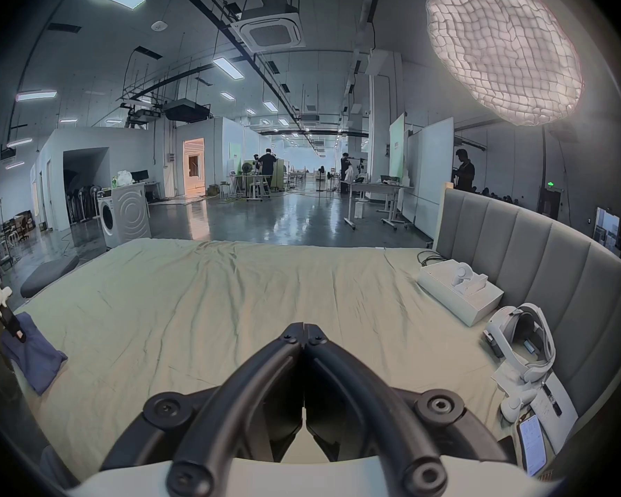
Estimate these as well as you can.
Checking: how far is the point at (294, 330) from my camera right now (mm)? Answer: Around 97 millimeters.
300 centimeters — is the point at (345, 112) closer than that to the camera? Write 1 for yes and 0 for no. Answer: 0
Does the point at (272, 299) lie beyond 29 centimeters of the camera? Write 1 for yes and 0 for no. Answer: 1
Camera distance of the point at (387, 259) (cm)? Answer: Around 89.4 centimeters.
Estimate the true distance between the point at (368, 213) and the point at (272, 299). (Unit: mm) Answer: Around 4145 millimeters.
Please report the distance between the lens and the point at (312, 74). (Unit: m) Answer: Around 5.105 meters.
